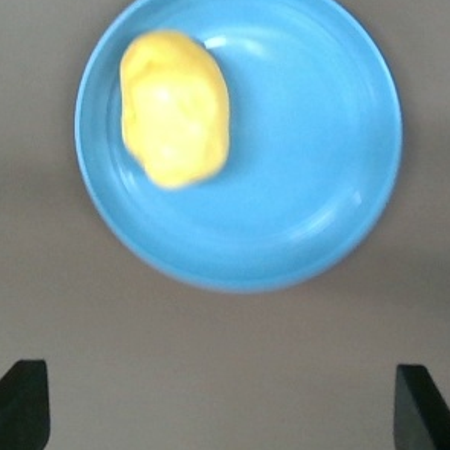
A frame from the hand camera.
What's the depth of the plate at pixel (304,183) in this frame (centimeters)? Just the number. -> 38.1
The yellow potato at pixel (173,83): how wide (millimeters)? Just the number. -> 59
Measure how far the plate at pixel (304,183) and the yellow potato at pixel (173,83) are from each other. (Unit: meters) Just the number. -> 0.110
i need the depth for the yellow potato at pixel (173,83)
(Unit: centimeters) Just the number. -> 32.5
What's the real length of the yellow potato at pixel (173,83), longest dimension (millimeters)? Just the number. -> 89
